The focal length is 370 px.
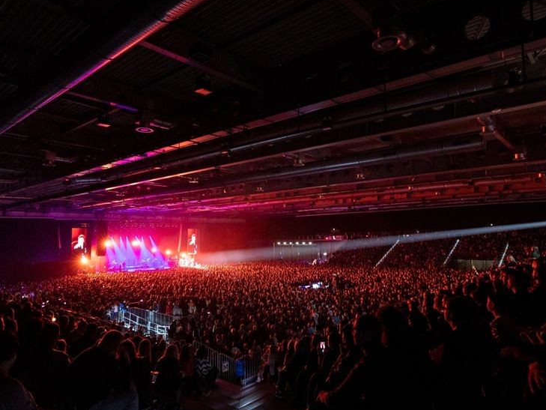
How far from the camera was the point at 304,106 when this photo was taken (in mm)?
4822

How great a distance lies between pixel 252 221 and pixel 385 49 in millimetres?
33942

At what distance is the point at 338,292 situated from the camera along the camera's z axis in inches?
669

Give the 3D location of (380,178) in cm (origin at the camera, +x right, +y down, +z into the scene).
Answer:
(301, -75, 1037)

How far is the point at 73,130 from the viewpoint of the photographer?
7.35m

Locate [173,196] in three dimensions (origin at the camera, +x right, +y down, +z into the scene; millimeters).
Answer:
(-4404, -390, 16499)

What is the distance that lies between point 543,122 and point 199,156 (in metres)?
6.49

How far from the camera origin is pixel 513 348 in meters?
2.48

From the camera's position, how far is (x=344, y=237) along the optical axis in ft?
119

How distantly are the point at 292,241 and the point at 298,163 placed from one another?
30.1m

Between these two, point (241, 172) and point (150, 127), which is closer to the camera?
point (150, 127)

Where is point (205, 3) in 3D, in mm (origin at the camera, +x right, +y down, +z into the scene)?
(-648, -1945, 3626)

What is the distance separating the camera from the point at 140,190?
15857 mm

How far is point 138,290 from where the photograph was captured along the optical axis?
58.8ft

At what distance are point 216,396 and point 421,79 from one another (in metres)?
5.21

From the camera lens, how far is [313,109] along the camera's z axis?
498 centimetres

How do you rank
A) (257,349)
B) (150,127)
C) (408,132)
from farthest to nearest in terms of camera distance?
(257,349)
(408,132)
(150,127)

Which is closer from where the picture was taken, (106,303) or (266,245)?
(106,303)

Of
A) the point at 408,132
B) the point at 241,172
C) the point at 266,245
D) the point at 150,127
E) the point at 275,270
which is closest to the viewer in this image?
the point at 150,127

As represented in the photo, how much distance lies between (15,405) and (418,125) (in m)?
5.78

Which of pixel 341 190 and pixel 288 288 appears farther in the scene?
pixel 288 288

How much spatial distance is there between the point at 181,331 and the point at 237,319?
2.12 m

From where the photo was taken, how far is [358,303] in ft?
42.5
